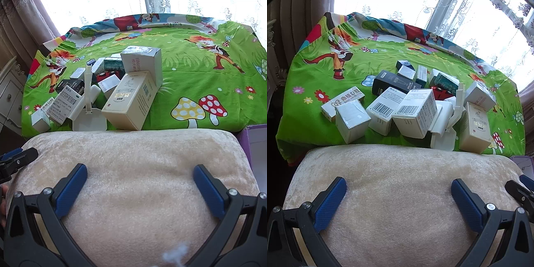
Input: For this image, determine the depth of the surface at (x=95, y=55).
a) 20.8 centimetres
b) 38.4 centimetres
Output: b
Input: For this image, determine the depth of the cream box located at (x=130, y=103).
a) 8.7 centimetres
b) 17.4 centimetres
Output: b
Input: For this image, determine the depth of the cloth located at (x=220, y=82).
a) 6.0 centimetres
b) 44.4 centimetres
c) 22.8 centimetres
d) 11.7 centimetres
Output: c
